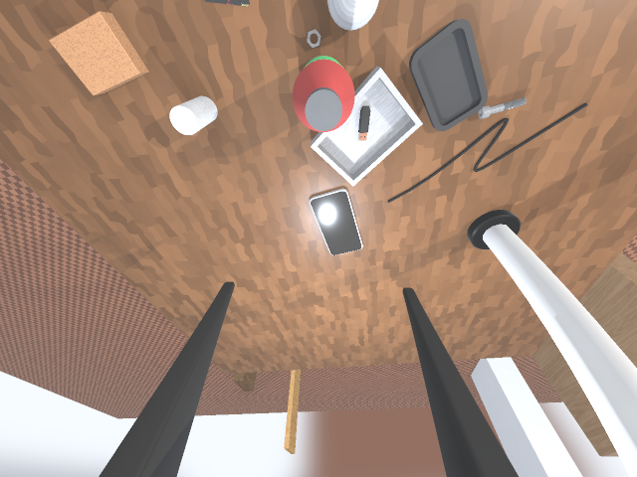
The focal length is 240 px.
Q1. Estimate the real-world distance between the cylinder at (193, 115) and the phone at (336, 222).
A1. 28.9 centimeters

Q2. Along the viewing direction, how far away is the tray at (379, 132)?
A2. 36.8 centimeters

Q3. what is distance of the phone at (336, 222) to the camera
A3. 47.2 centimeters

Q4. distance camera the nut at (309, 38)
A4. 29.4 centimeters

